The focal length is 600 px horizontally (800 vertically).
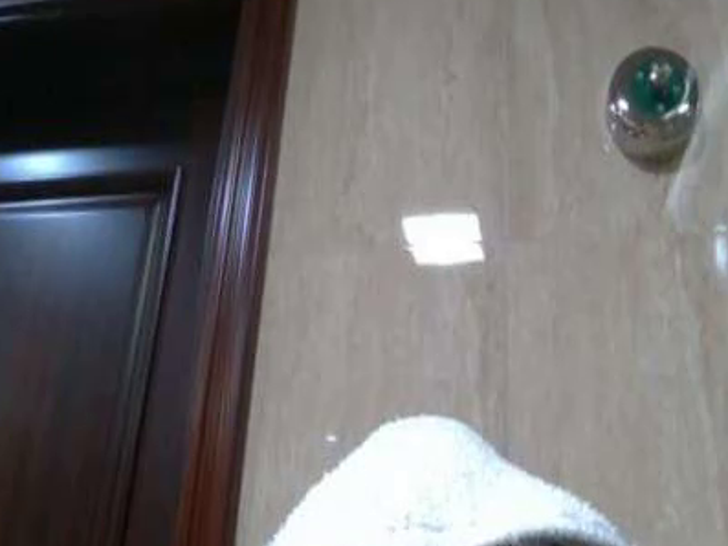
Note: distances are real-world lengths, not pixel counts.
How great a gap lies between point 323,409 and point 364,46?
1.058 feet

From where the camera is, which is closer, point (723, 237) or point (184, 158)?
point (723, 237)

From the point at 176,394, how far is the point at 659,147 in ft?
1.843

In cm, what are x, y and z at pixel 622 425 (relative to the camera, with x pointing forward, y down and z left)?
(49.8, 10.1, -22.7)

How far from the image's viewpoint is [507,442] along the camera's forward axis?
0.520m

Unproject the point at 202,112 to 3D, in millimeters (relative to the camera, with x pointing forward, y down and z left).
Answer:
(828, -156, 209)

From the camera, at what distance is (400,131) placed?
65.7 cm

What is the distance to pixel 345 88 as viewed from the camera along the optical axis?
69.4 centimetres

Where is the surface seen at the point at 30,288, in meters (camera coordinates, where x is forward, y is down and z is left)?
(0.831, 0.018, 0.433)

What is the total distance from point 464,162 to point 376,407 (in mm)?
213

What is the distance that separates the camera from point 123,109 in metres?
0.866

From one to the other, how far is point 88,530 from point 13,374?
0.201m

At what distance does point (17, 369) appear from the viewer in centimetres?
79.3

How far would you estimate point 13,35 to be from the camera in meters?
0.855

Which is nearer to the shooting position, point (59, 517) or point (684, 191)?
point (684, 191)

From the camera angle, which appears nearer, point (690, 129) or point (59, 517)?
point (690, 129)

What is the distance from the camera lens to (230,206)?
0.666 m

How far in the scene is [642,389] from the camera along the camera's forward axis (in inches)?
19.81

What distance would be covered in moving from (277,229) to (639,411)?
388 millimetres

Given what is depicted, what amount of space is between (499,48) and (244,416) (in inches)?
15.62

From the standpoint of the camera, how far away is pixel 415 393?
0.560m
